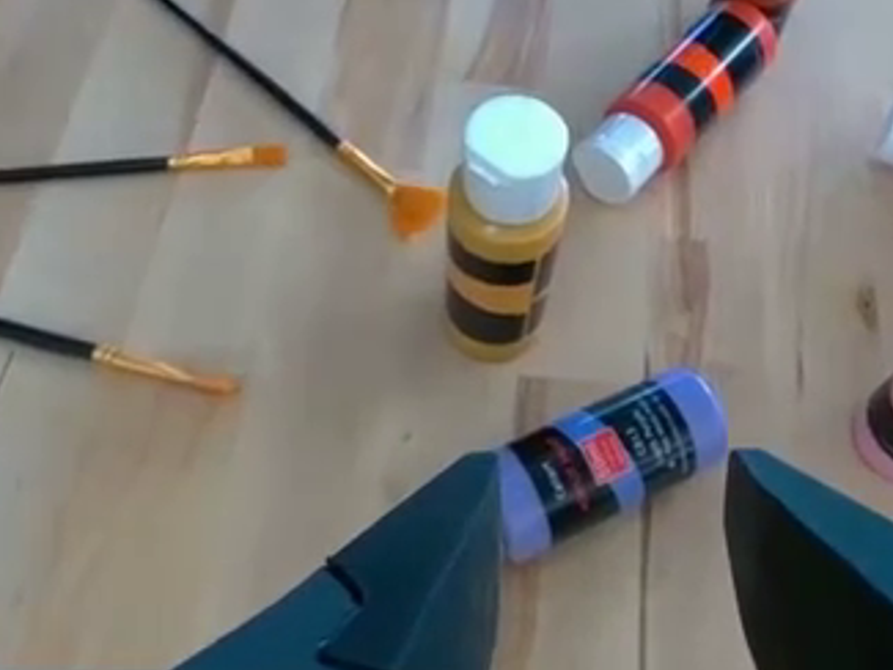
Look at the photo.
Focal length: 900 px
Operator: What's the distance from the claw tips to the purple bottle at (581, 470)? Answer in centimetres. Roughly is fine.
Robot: Approximately 15 centimetres.
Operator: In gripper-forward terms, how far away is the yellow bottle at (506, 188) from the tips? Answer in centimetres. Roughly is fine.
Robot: Approximately 13 centimetres.
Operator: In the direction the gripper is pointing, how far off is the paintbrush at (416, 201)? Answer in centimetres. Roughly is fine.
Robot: Approximately 23 centimetres.
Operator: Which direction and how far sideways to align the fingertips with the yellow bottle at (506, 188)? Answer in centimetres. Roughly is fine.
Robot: Left by 2 centimetres.
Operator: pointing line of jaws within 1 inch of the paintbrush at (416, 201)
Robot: No.
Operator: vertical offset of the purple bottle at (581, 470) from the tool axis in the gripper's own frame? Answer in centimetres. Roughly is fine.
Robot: Down by 7 centimetres.
